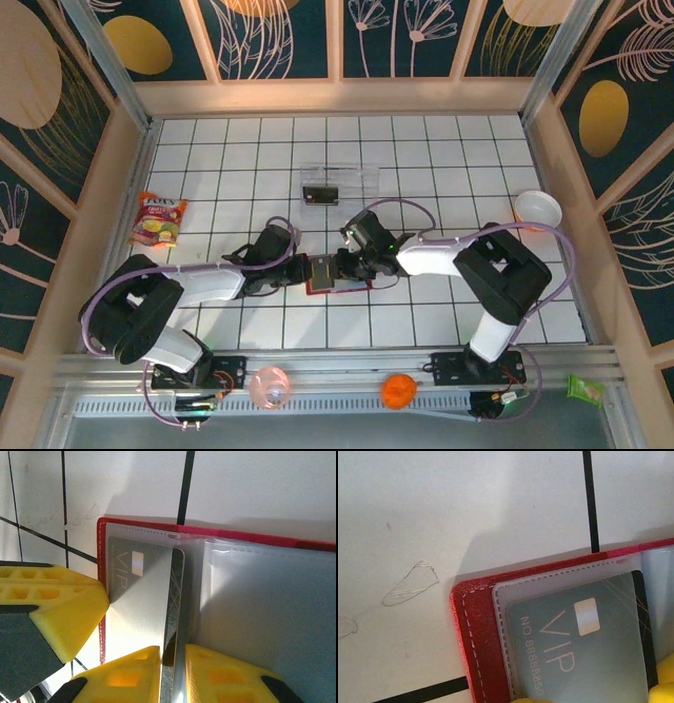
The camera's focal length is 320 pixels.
Has the credit card seen at [583, 655] got more than 0.2 meters of space between it and the camera? (yes/no)
Answer:
no
From where this photo was taken, how far away is the card holder seen at [477, 647], in m?
Answer:
0.087 meters
Tell me how far into the scene the spot at pixel [380, 602] sits, measured from the camera. (Unit: m)
Answer:
0.080 meters
farther from camera: the spot at pixel [625, 573] or the spot at pixel [463, 588]?
Answer:
the spot at pixel [625, 573]
Find the distance between the spot at pixel [569, 664] and the camera. (Unit: m)
Answer:
0.097 meters
What's the distance to the spot at pixel [459, 660] from the camera position, in m?
Answer:
0.088 meters
Depth to the spot at pixel [454, 599], please. (Unit: m)
Answer:
0.086 meters
